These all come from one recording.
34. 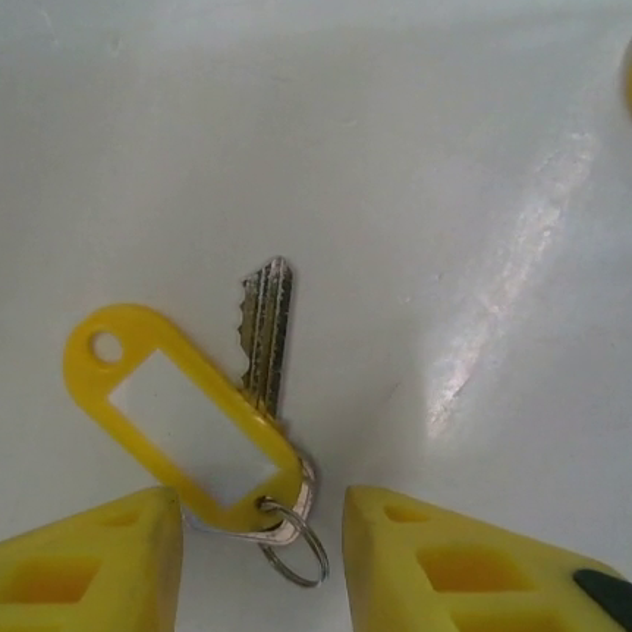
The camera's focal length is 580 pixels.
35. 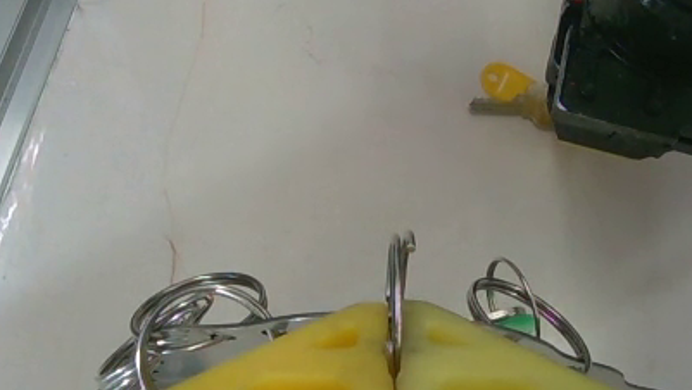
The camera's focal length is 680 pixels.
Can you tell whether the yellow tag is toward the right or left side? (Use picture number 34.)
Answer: left
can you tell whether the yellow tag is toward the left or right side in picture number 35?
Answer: right
